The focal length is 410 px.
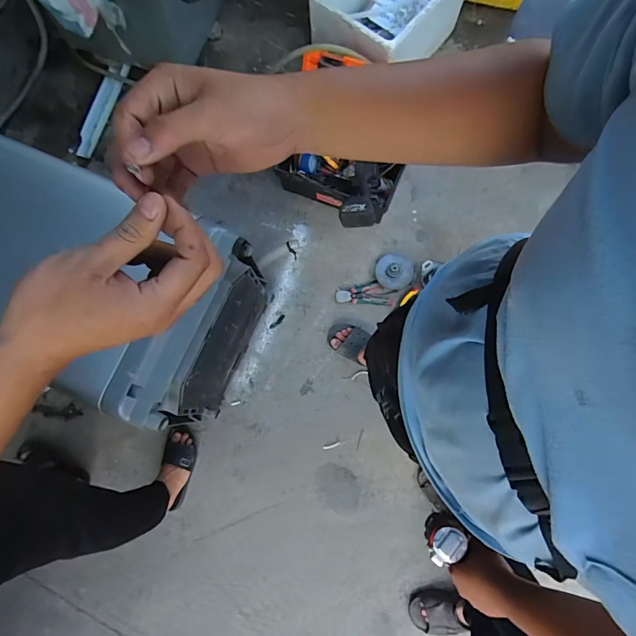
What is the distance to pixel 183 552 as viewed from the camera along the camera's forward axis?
1.381m

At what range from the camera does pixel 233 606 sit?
1.338 meters

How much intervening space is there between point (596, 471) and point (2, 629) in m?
1.798

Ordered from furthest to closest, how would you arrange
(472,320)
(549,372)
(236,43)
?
1. (236,43)
2. (472,320)
3. (549,372)

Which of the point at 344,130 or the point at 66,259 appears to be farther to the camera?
the point at 344,130

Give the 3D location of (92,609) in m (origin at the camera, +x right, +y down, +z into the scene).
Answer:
(-0.751, 0.968, 1.356)

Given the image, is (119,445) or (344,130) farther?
(119,445)

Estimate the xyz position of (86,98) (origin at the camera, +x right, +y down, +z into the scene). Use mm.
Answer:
(-943, -894, 1661)

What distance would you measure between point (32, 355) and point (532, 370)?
0.314 meters

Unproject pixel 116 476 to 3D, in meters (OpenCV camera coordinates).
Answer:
(-0.703, 0.554, 1.427)

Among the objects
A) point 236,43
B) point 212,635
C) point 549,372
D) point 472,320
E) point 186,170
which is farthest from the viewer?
point 236,43

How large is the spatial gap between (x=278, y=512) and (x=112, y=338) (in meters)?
1.319

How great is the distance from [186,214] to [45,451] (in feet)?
4.825

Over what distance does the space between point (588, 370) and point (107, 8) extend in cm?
179.9

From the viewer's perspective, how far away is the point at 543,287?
0.233 metres

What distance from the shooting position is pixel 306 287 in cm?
154.1

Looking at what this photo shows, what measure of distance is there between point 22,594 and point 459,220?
197.6cm

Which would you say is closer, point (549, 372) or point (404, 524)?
point (549, 372)

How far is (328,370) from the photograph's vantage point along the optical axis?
1486 millimetres

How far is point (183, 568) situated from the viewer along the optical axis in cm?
137.4

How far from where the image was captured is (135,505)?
1.117 meters

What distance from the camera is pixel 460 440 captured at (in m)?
0.364

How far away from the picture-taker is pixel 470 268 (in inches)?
17.03
